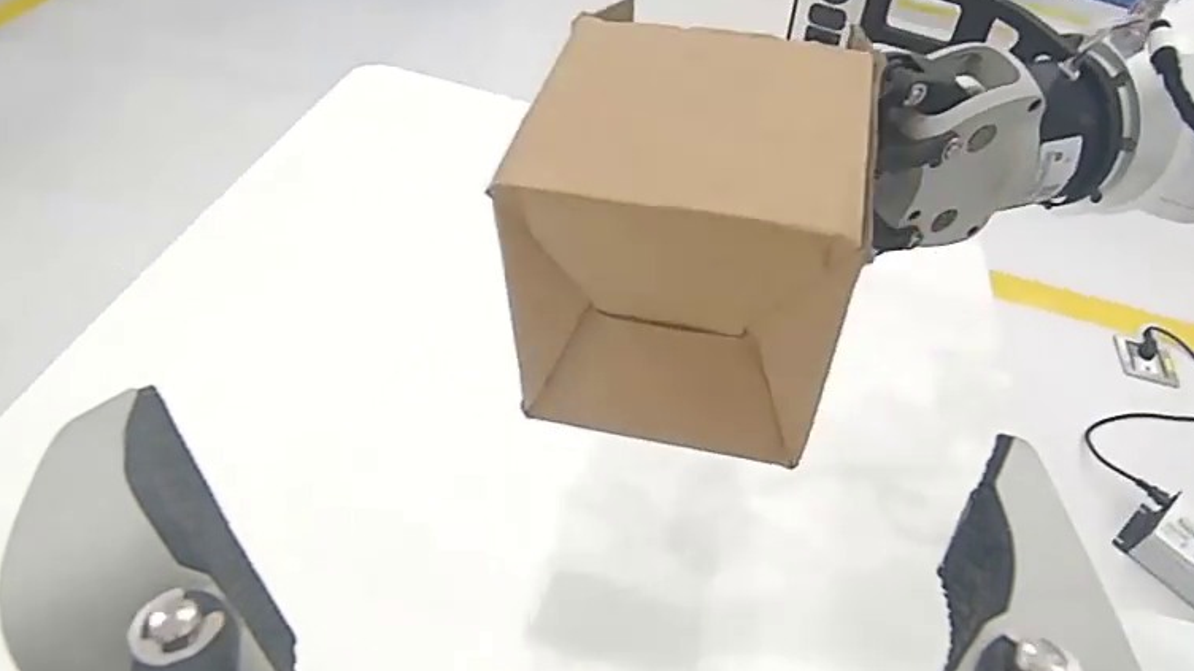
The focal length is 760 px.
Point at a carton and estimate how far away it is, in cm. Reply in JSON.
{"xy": [681, 189], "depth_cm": 15.9}
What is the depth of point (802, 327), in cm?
17.3
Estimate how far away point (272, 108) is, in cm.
173.6
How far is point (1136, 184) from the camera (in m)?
0.302
